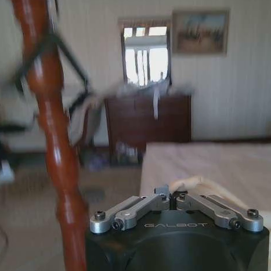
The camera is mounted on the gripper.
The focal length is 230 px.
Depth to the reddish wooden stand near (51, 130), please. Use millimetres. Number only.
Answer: 553
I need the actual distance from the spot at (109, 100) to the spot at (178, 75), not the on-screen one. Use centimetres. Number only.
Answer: 111.6
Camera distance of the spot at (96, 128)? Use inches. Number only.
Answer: 135.1
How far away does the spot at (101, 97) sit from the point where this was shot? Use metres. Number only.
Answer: 3.032
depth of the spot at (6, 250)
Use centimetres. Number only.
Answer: 166.7
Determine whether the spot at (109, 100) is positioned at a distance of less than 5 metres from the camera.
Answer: yes
